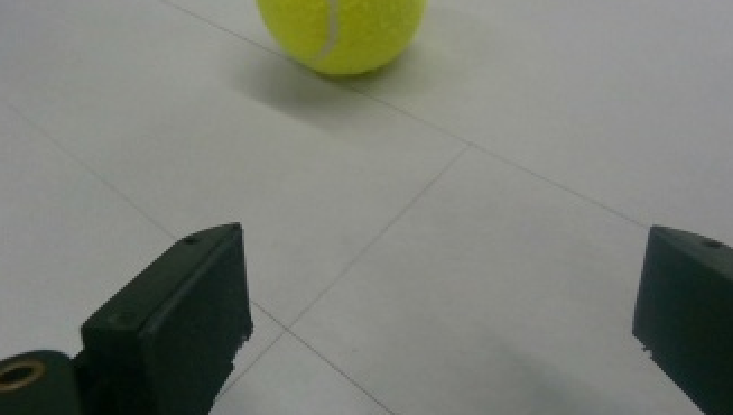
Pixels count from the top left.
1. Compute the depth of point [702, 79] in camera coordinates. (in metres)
0.191 m
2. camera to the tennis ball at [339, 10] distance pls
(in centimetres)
16.7 cm
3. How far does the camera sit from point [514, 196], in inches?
6.3 in
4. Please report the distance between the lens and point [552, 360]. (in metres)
0.123 m
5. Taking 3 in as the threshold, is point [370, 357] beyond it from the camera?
Yes
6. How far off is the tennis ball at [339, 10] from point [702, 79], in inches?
5.8 in
